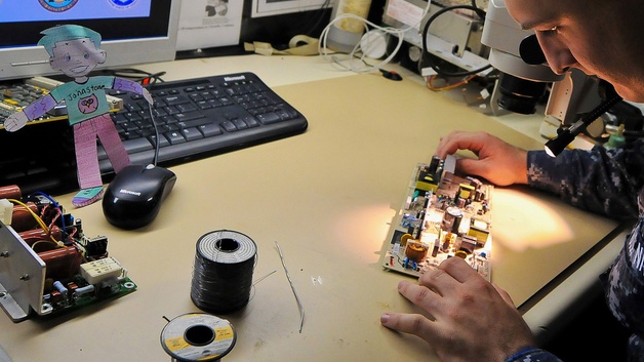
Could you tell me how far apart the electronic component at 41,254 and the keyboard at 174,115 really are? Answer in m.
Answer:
0.314
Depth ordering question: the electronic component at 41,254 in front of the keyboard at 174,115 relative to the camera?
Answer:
yep
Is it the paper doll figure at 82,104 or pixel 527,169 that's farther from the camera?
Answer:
pixel 527,169
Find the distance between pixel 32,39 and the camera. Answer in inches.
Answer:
36.4
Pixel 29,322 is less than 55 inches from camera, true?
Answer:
yep
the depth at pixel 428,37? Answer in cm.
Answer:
139.6
